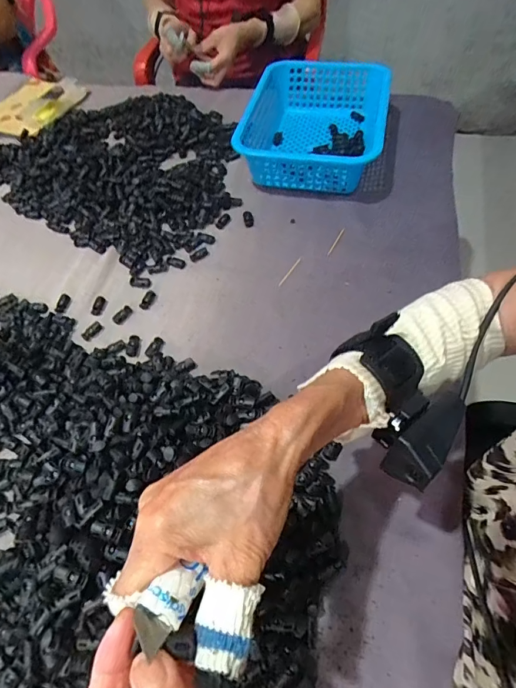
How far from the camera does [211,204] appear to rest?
65.0cm

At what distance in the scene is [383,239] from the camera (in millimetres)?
595

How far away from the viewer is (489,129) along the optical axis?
1573 millimetres

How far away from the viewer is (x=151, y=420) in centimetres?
40.7

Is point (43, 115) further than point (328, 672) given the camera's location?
Yes

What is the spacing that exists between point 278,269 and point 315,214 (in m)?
0.132

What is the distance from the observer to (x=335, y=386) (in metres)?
0.245

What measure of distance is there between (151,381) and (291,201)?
384mm

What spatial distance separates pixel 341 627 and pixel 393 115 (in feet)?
2.628

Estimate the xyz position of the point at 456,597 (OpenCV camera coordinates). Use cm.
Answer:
(16.6, 21.2, 35.0)

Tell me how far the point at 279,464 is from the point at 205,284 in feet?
1.340

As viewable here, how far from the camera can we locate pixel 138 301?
0.561 m

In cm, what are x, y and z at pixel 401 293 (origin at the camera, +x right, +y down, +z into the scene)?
(18.9, -6.6, 55.1)

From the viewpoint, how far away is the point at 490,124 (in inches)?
61.55

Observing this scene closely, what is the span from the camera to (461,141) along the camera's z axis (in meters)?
1.586

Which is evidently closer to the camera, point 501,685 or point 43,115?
point 501,685

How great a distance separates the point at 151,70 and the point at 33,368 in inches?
35.53

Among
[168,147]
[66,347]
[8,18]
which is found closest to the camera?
[66,347]

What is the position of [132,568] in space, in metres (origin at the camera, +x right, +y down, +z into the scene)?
(-0.059, 0.105, 0.195)

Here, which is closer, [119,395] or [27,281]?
[119,395]

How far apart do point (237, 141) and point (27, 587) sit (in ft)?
1.958

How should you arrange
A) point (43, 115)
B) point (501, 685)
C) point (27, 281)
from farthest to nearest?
point (43, 115) > point (27, 281) > point (501, 685)

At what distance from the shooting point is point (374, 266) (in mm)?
574
